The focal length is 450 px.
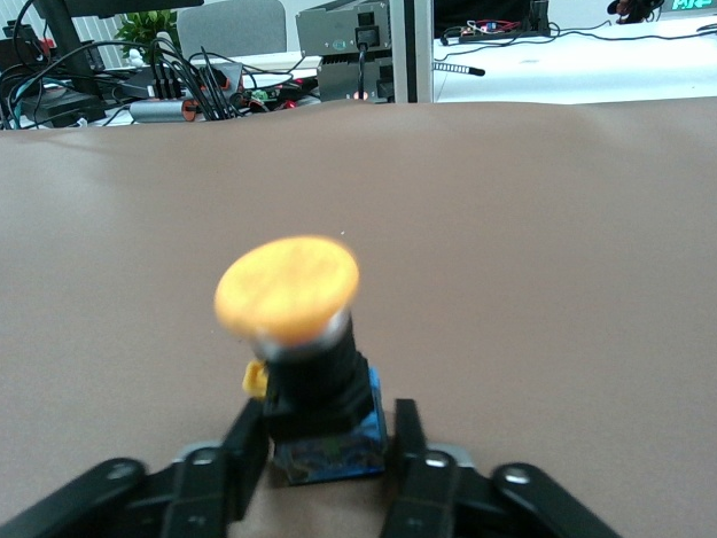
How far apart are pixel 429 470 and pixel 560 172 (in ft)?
0.956

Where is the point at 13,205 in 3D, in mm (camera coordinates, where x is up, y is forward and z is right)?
(58, 408, -319)

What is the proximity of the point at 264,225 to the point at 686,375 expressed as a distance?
25.2 centimetres

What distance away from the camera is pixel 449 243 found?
265 mm

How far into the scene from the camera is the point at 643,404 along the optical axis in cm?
15.8

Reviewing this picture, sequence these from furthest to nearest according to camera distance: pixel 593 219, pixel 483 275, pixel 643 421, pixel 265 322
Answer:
pixel 593 219 > pixel 483 275 > pixel 643 421 > pixel 265 322

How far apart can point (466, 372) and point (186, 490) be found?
0.115 metres

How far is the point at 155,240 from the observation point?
31.4 cm

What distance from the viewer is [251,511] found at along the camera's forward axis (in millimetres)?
141

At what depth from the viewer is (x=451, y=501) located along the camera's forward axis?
0.310 ft

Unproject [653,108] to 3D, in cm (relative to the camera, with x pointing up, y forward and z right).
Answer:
(16.2, 44.4, 29.7)

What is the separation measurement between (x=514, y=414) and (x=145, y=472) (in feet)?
0.398

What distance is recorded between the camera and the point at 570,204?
291 millimetres

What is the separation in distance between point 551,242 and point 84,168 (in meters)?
0.476

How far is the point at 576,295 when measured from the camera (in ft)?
0.697

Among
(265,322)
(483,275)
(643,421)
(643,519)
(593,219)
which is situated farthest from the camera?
(593,219)

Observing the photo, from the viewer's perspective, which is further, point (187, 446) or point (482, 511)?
point (187, 446)

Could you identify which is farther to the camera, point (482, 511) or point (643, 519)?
point (643, 519)

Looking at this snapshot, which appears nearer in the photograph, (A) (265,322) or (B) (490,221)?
(A) (265,322)

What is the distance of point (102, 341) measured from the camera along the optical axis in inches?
8.75

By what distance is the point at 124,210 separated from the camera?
1.205ft

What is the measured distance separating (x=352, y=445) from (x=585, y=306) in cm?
13.5

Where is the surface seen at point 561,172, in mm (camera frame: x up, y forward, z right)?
(73, 338, 155)
